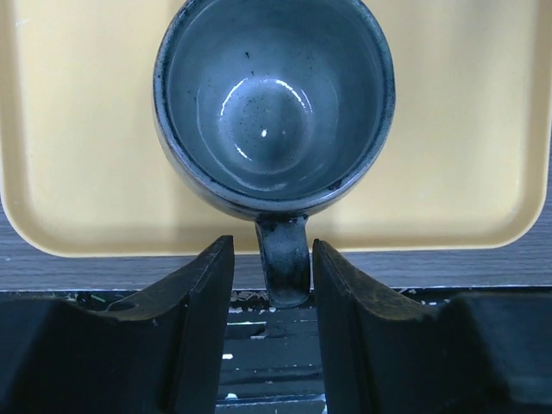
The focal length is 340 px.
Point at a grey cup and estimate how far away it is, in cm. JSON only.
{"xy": [274, 90], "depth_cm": 14.5}
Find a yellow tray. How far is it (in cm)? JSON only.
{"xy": [457, 180], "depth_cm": 20.8}
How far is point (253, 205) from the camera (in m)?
0.109
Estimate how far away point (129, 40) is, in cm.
18.4
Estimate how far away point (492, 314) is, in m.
0.034
